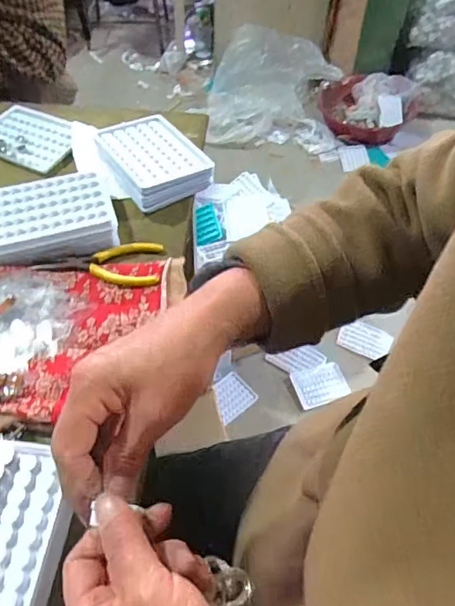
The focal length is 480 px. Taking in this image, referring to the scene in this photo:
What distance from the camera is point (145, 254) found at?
49.6 centimetres

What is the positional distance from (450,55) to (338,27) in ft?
1.380

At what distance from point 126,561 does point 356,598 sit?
110 mm

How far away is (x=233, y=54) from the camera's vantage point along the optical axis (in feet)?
5.922

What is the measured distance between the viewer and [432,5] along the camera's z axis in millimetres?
1673

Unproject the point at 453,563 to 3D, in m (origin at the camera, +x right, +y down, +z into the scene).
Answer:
(0.083, 0.095, 0.184)

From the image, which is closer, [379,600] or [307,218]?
[379,600]

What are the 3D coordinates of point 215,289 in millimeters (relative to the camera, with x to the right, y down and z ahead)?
(-8, -8, 301)

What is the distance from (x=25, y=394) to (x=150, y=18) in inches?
104.47

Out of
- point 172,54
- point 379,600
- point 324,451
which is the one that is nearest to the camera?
point 379,600

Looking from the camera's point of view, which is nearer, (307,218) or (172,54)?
(307,218)

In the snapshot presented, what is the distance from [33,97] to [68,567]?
76.6 centimetres

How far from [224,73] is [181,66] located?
377 mm

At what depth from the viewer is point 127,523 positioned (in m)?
0.257

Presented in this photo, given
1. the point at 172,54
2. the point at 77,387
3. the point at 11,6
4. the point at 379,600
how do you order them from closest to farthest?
the point at 379,600, the point at 77,387, the point at 11,6, the point at 172,54

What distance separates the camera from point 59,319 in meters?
0.429

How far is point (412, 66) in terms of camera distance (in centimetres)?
182.5

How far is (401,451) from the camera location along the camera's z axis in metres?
0.204

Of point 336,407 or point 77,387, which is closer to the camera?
point 77,387

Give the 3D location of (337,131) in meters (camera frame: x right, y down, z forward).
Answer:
(0.416, -0.648, 1.820)

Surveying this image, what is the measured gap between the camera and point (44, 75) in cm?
78.3

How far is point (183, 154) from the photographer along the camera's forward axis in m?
0.552

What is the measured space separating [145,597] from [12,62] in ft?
2.606
